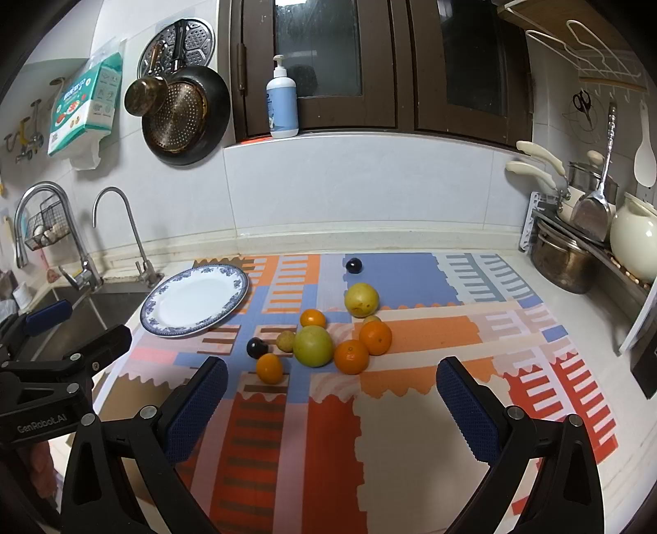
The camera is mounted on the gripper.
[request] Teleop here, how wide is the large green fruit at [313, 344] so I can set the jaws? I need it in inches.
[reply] 2 in.
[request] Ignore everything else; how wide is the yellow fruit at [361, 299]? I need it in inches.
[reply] 2 in.
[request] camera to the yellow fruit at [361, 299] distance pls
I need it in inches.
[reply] 14 in.
